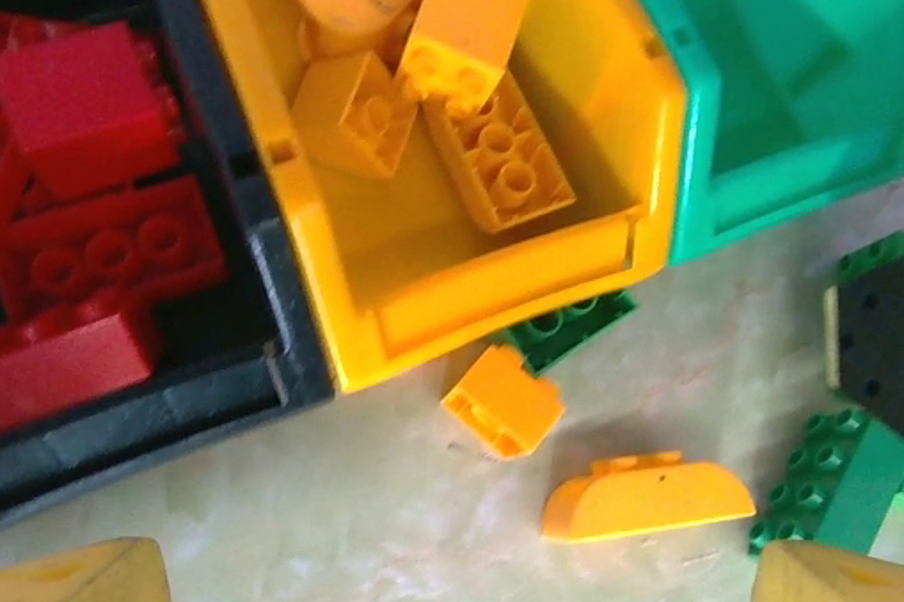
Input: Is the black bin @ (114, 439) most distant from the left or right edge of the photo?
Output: right
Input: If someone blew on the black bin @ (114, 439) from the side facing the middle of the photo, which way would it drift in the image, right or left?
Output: left
